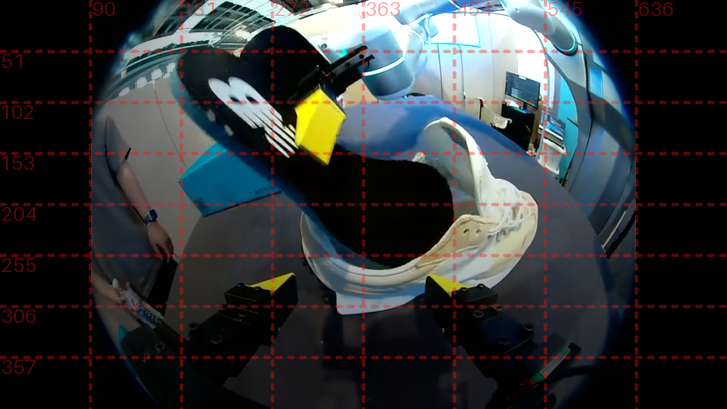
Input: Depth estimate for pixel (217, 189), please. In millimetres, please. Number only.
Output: 326
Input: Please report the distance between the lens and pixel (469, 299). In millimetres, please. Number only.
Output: 60
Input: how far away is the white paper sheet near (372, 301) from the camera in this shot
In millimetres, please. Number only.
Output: 163
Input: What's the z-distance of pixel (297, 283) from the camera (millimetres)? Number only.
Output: 211
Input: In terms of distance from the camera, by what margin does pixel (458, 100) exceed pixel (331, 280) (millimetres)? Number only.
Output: 1550
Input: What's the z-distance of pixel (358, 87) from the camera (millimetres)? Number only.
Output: 1856
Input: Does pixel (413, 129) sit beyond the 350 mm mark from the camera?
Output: yes
